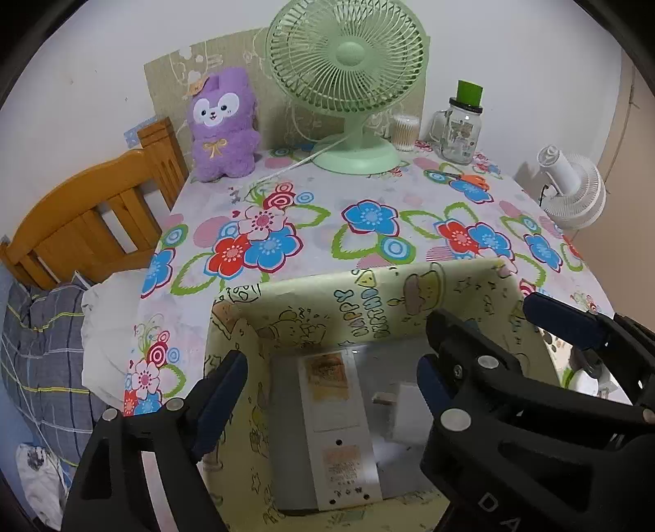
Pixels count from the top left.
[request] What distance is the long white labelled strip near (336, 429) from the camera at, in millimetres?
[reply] 152
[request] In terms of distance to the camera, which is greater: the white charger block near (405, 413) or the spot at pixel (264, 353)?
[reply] spot at pixel (264, 353)
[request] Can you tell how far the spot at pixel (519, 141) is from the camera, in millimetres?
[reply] 532
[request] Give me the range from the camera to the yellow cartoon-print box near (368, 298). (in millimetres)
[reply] 155
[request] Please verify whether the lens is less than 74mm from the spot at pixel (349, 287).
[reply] no
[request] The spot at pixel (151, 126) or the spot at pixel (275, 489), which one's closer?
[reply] spot at pixel (275, 489)
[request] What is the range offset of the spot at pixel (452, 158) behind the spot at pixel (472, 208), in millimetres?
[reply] 93
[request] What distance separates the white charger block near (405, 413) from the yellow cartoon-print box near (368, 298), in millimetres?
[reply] 83
